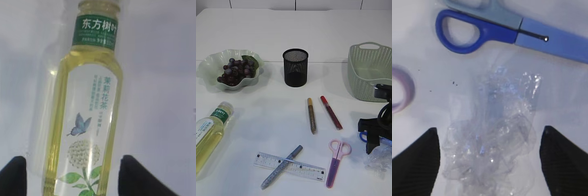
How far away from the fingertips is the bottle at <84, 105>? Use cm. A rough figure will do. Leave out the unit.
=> 10
